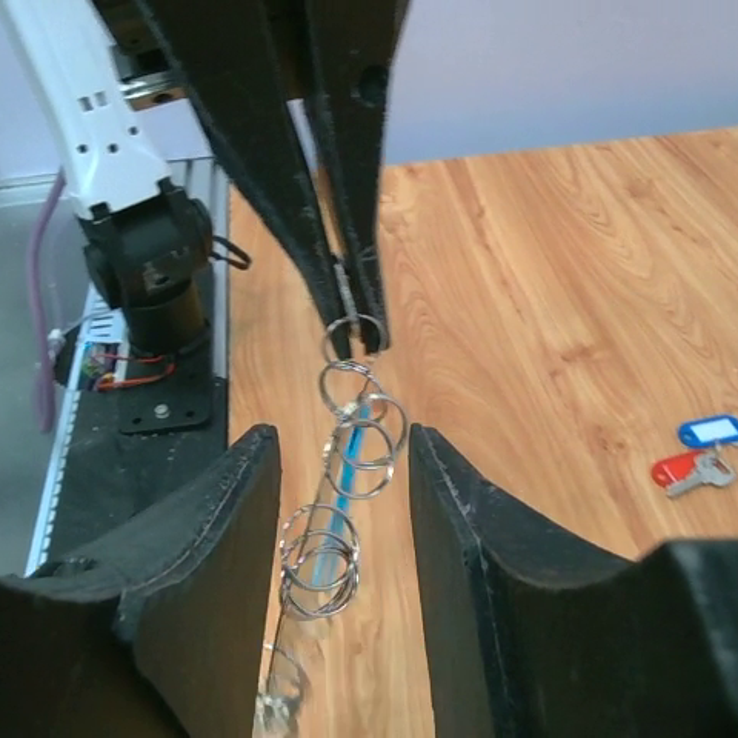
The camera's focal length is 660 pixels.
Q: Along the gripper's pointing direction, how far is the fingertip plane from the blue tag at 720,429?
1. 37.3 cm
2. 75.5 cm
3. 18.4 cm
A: 3.
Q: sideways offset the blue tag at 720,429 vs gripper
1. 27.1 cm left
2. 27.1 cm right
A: 2.
